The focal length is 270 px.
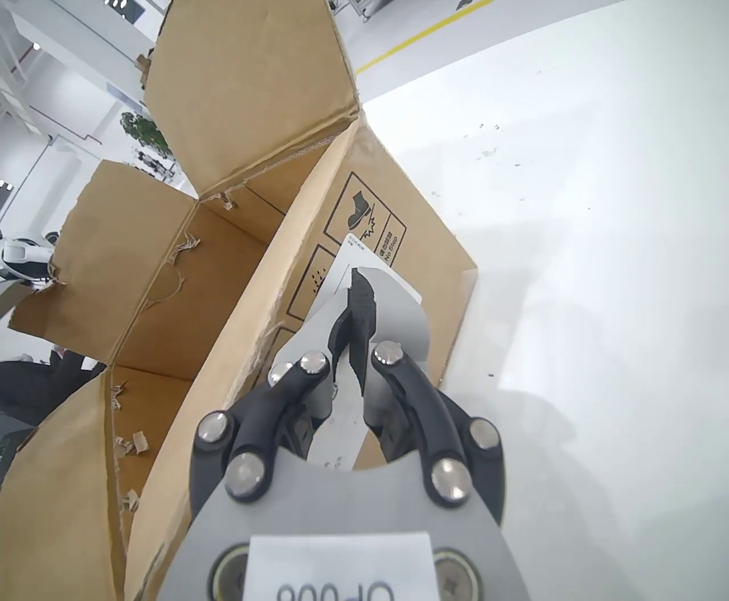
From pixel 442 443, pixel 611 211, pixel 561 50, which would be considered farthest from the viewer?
pixel 561 50

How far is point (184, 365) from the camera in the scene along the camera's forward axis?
0.354 metres

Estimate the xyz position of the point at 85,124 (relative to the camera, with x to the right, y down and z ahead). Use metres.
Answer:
(-5.387, -3.354, 5.020)

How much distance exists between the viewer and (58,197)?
513.5cm

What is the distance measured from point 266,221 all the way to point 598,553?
0.360m

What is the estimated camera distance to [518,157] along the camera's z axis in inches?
9.42

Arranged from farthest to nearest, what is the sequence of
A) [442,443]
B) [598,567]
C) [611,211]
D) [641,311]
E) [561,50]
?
[561,50] → [611,211] → [641,311] → [598,567] → [442,443]

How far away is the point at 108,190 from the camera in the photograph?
11.56 inches

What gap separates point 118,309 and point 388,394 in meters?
0.362

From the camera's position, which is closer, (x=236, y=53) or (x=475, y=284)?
(x=236, y=53)

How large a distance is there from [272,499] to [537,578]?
17.5 cm

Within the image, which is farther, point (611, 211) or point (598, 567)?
point (611, 211)

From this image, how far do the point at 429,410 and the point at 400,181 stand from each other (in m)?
0.121

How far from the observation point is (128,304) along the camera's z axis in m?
0.309

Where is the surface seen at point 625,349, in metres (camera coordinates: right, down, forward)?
(0.154, 0.033, 0.144)

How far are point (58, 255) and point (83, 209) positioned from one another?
0.057 m

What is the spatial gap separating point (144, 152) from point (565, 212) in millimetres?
7238

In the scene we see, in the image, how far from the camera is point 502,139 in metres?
0.259

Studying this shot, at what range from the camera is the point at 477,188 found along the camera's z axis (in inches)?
10.10

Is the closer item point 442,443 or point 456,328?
point 442,443

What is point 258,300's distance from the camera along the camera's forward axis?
12.4 cm

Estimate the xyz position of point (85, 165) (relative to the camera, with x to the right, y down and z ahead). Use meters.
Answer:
(-5.592, -2.633, 5.314)

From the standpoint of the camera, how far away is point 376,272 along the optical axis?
116 mm
